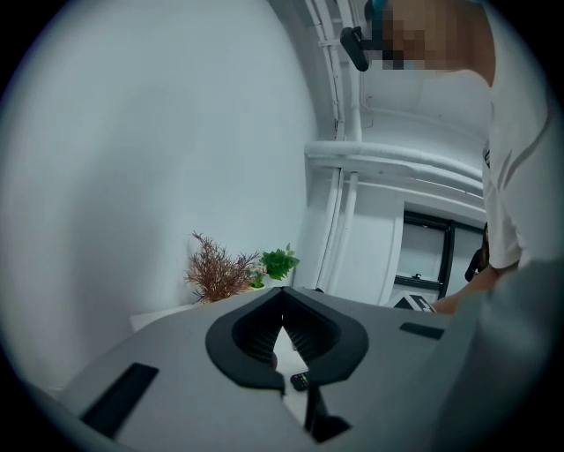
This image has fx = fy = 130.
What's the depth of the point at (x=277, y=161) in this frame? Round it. 83 centimetres
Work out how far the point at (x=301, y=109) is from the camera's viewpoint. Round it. 100 centimetres
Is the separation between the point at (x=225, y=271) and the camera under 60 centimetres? yes
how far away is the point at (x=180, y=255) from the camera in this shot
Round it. 38 centimetres
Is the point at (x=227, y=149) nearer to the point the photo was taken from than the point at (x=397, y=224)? yes
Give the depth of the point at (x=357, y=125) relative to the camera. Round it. 106 centimetres
